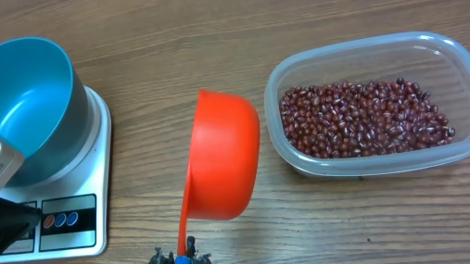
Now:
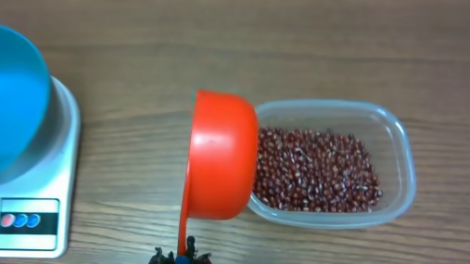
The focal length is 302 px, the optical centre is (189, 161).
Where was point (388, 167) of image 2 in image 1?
[456, 98]
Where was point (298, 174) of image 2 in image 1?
[342, 124]
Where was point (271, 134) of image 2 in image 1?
[304, 93]
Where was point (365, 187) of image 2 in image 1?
[430, 128]
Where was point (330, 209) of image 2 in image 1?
[390, 153]
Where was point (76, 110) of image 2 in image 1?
[106, 112]
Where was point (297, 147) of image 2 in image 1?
[336, 99]
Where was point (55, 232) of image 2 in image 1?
[93, 228]
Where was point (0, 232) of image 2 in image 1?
[43, 233]
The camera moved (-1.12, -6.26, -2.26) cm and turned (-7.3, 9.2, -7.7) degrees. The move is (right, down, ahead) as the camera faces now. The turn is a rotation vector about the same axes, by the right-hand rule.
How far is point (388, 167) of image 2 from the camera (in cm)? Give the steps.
In image 1: (456, 98)
Lens distortion: small
Without the rotation = (456, 98) rotated by (7.3, -9.2, 7.7) degrees = (393, 97)
Disparity in y = 97 − 167 = -70 px
Pixels from centre = 97 − 161 = -64 px
Depth = (focal length × move down − pixels from centre × move ahead) / disparity = (302 × (-6.26) − (-64) × (-2.26)) / (-70) = (-1890.52 − 144.64) / (-70) = -2035.16 / (-70) = 29.1 cm
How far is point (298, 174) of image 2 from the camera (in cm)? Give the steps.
In image 1: (342, 124)
Lens distortion: small
Without the rotation = (342, 124) rotated by (7.3, -9.2, 7.7) degrees = (293, 105)
Disparity in y = 105 − 174 = -69 px
Pixels from centre = 105 − 161 = -56 px
Depth = (focal length × move down − pixels from centre × move ahead) / disparity = (302 × (-6.26) − (-56) × (-2.26)) / (-69) = (-1890.52 − 126.56) / (-69) = -2017.08 / (-69) = 29.2 cm
